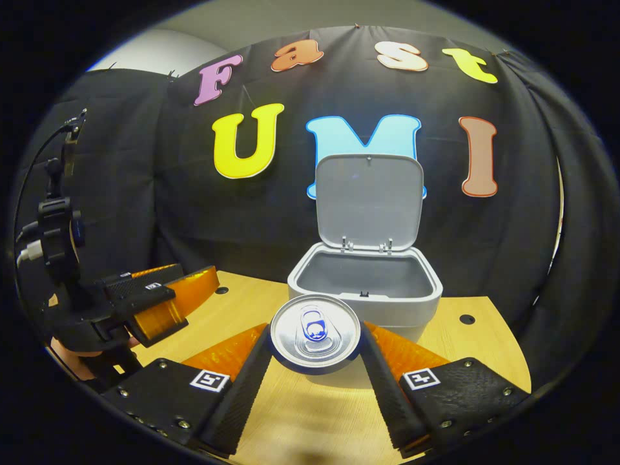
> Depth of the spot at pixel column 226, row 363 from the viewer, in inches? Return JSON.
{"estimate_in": 3.2}
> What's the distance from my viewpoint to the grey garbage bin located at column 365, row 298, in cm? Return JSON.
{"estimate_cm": 21.6}
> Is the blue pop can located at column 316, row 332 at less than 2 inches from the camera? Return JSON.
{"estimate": false}
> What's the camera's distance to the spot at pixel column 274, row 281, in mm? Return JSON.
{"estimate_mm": 760}
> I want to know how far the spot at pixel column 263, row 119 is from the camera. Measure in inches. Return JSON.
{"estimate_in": 23.6}
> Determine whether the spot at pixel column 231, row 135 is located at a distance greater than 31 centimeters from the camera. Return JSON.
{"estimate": true}
